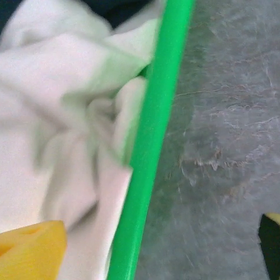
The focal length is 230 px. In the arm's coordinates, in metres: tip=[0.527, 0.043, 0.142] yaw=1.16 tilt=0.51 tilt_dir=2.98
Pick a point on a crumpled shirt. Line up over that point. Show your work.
Crumpled shirt: at (45, 134)
Spot straight below the gripper: (180, 182)
Offset right in the image ≈ -0.083 m
Offset up in the image ≈ 0.042 m
Image right, in the arm's axes = (cos(yaw), sin(yaw)) = (cos(1.16), sin(1.16)) = (0.399, 0.917)
Image up, in the arm's axes = (-sin(yaw), cos(yaw)) = (-0.917, 0.399)
Move = offset right × image right + offset up × image up = -0.083 × (0.399, 0.917) + 0.042 × (-0.917, 0.399) = (-0.072, -0.059) m
Goal = tip + move = (0.527, 0.043) + (-0.072, -0.059) = (0.455, -0.016) m
Distance to move = √((-0.072)² + (-0.059)²) = 0.093 m
Already lined up (within 0.02 m)? 0.093 ≥ 0.02, so no
